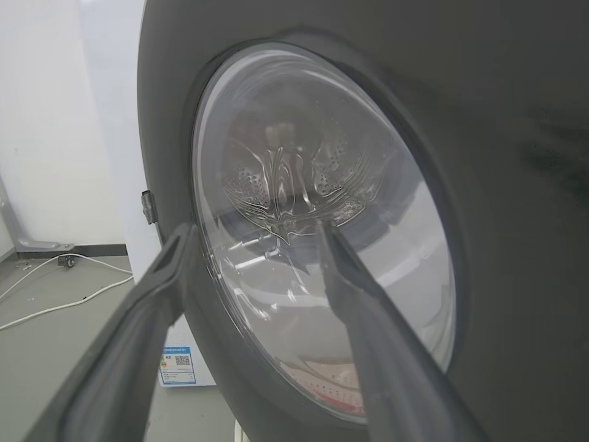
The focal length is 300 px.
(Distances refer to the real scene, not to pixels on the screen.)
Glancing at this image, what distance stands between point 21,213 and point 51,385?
710mm

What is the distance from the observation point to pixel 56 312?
0.84 m

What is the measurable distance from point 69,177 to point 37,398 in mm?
686

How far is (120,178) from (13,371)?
0.66 meters

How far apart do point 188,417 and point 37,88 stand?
102.2 cm

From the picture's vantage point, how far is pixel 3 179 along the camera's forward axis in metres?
0.93

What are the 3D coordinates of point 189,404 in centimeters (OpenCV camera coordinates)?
(-22.1, 38.5, 61.5)

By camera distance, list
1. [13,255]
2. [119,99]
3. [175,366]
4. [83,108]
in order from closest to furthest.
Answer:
[119,99] < [175,366] < [83,108] < [13,255]

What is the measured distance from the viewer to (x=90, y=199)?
1.00 metres

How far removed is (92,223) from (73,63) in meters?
0.54

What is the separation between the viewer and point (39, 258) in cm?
106.1

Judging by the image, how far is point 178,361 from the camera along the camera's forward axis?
1.916ft

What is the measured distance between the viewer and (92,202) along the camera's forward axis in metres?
1.00

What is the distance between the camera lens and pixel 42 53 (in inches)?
30.77

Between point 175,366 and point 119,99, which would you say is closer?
point 119,99

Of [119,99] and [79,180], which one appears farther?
[79,180]

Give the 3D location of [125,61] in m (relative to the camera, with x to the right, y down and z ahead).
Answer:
(-0.215, -0.203, 0.354)

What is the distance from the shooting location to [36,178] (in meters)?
0.94

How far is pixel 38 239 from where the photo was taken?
3.409ft

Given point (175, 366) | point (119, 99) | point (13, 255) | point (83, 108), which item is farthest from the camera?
point (13, 255)

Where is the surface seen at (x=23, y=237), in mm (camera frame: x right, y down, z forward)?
(-1015, 66, 1011)

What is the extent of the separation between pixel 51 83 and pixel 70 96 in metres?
0.07

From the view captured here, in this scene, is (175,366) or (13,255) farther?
(13,255)
